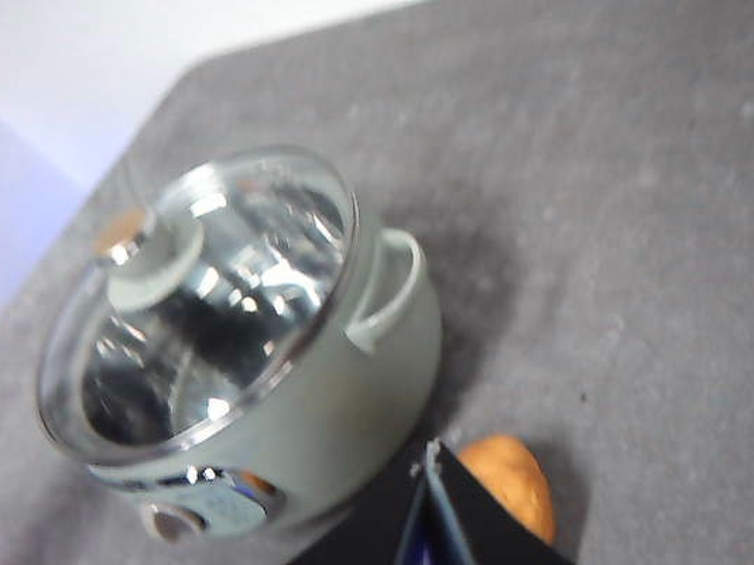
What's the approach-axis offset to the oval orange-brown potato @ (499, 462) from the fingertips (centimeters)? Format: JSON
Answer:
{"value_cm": 17.7}
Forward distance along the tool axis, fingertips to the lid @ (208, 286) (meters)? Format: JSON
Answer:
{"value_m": 0.349}
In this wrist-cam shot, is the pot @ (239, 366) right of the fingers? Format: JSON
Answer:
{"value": false}
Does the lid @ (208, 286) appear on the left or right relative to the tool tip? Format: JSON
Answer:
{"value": "left"}
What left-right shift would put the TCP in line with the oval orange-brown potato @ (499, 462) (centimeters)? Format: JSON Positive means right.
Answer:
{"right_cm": 3.9}
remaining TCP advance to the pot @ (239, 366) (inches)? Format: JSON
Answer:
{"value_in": 13.4}
